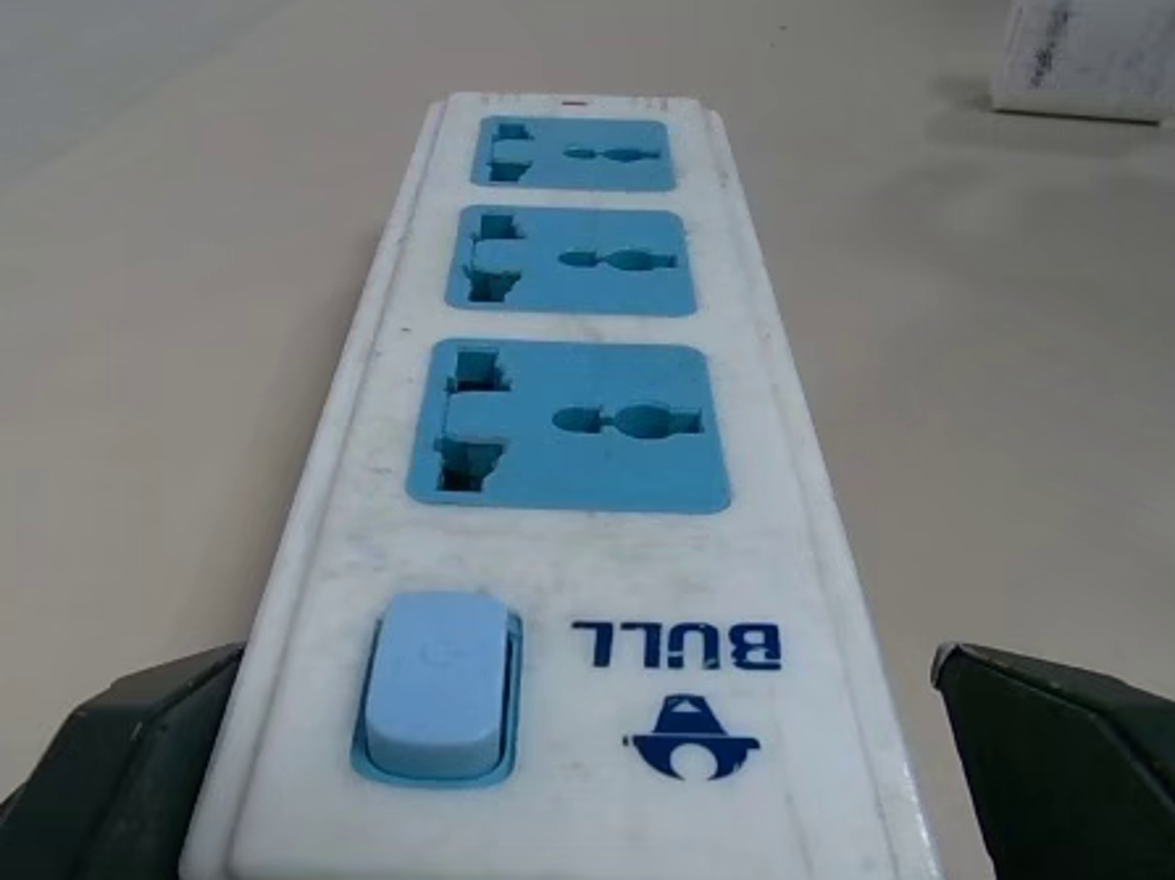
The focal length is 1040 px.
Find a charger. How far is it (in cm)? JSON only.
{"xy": [561, 810], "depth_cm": 7.5}
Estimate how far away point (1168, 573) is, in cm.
13.9
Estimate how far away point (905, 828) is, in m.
0.074
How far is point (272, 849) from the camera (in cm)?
7.1
